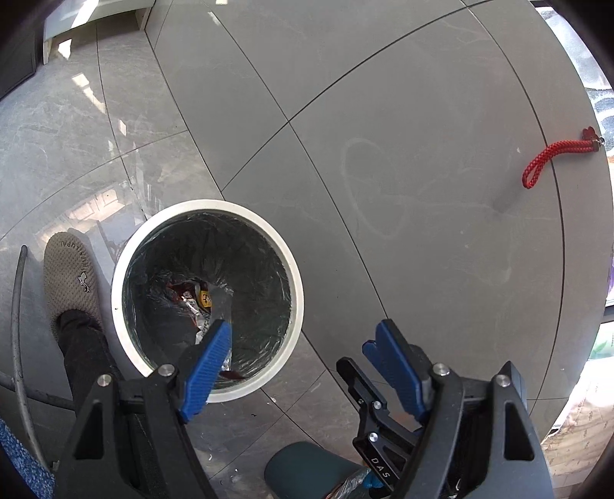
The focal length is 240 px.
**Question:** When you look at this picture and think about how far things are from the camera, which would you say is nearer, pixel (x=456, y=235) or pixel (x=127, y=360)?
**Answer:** pixel (x=456, y=235)

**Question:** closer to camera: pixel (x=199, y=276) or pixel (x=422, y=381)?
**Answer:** pixel (x=422, y=381)

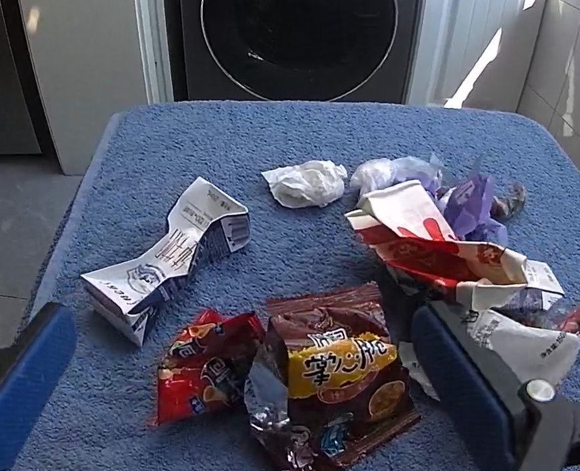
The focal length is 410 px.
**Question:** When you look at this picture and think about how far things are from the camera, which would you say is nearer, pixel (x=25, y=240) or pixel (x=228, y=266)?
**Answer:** pixel (x=228, y=266)

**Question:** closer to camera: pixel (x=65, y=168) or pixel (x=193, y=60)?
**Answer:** pixel (x=193, y=60)

